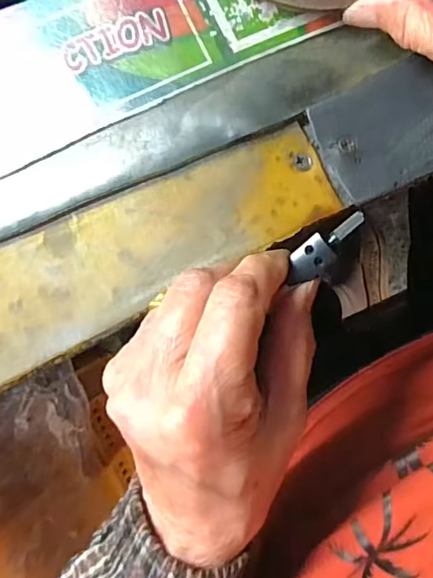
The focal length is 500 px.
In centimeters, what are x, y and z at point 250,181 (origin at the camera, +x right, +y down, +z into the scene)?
(1.8, -5.0, 22.4)

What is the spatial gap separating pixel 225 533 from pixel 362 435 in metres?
0.155

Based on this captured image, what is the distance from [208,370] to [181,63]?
0.137 meters

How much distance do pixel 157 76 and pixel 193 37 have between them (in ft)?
0.080

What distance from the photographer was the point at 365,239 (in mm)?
765

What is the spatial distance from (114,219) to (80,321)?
0.045 meters

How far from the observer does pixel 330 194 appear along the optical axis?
219mm

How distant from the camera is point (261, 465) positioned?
185 mm

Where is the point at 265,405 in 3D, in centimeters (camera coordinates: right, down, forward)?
(2.1, 4.1, 19.1)

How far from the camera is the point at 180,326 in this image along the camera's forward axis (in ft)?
0.601

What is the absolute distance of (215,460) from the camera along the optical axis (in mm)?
170

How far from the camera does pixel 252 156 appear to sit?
0.223 metres

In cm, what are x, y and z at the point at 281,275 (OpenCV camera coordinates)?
(2.7, -0.7, 19.1)

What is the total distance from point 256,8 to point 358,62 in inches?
2.03

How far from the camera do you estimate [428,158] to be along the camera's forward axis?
0.204m

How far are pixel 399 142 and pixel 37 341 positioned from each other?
0.178m

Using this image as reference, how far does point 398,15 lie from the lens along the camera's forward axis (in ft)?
0.584

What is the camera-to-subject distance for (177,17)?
0.223 meters
